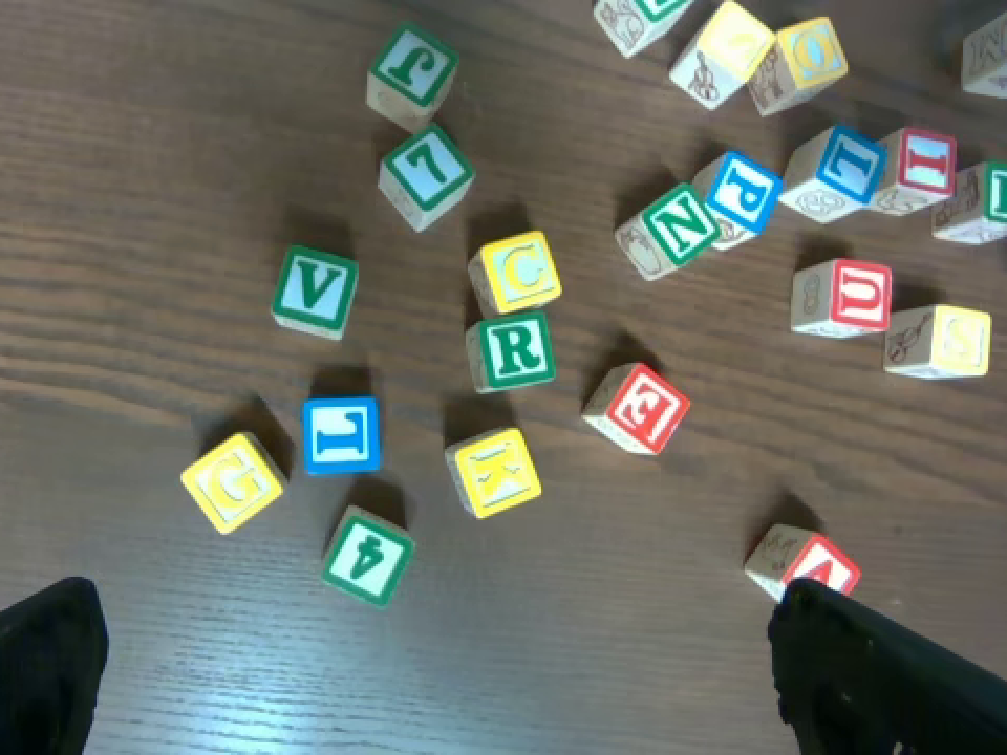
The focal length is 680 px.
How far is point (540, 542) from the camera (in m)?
0.315
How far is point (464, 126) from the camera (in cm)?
32.5
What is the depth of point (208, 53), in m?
0.312
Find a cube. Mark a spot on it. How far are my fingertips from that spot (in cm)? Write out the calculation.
Where the fingertips would meet: at (424, 619), depth: about 9.5 cm
Cube: at (231, 479), depth: about 27.1 cm
Ahead = object depth - fingertip depth = 27.1 - 9.5 = 17.6 cm
Right of the fingertips: about -7.8 cm
Down from the fingertips: about 0.6 cm
Total distance = sqrt(ahead^2 + right^2 + down^2) = sqrt(17.6^2 + (-7.8)^2 + 0.6^2) = 19.3 cm
